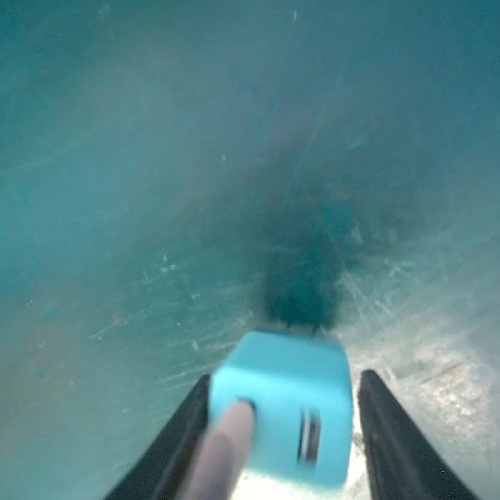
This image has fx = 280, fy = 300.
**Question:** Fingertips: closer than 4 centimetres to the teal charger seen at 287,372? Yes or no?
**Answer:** Yes

